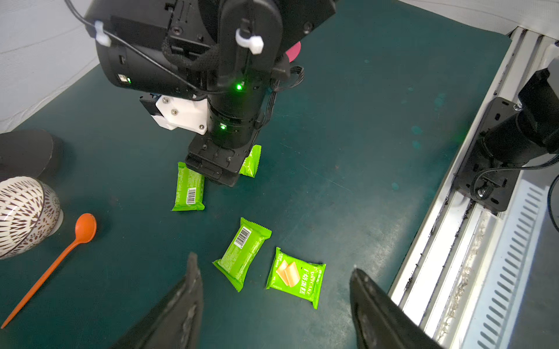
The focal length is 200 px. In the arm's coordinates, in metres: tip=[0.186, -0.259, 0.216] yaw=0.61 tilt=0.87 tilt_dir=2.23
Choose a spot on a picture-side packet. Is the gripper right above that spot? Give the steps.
Picture-side packet: at (296, 278)
Where the gripper would land: (284, 265)
Error right in the image: about 0.015 m
Error up in the image: about -0.015 m
Image right, in the arm's axes = (cos(yaw), sin(yaw)) = (cos(0.61), sin(0.61)) = (0.820, 0.573)
Image up, in the arm's axes = (-sin(yaw), cos(yaw)) = (-0.573, 0.820)
Move = error right * image right + error up * image up = 0.015 * (0.820, 0.573) + (-0.015) * (-0.573, 0.820) = (0.021, -0.004) m
Target = tip + move = (0.186, -0.259) + (0.021, -0.004) = (0.207, -0.263) m
Length of the move = sqrt(0.021^2 + (-0.004)^2) = 0.021 m
Lined up (within 0.02 m)? 0.021 >= 0.02, so no
